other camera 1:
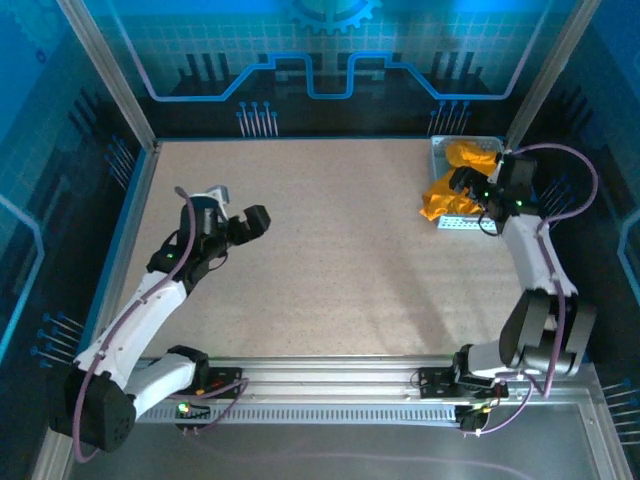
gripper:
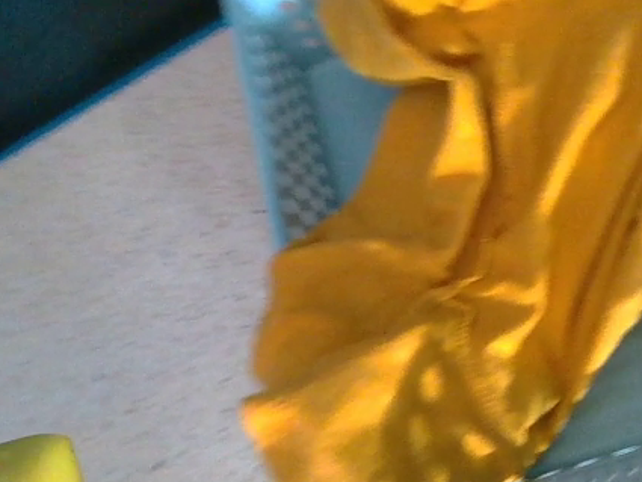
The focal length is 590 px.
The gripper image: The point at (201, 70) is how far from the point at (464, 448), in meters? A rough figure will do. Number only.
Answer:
0.33
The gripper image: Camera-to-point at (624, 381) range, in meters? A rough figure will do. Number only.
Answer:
0.24
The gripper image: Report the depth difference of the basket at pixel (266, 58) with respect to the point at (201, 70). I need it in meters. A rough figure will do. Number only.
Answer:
-0.11
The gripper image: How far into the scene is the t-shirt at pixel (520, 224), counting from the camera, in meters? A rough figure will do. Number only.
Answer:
0.22
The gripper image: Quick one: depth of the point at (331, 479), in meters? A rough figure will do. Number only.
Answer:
0.19
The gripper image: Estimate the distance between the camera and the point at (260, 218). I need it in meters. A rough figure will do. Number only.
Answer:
0.36
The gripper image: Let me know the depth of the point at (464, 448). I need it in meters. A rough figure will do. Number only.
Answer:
0.21
